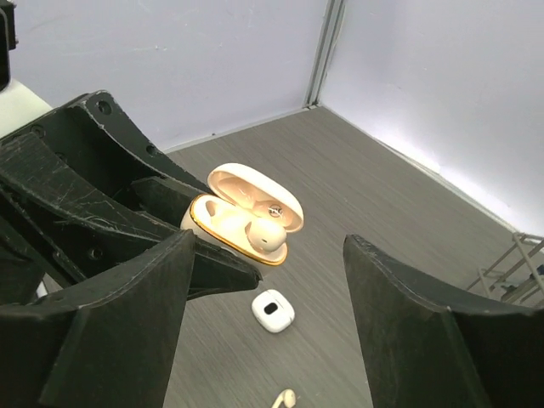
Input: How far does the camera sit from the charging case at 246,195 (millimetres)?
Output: 169 mm.
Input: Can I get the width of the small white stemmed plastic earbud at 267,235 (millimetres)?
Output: 18 mm.
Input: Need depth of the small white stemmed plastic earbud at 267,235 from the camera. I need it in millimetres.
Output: 156 mm.
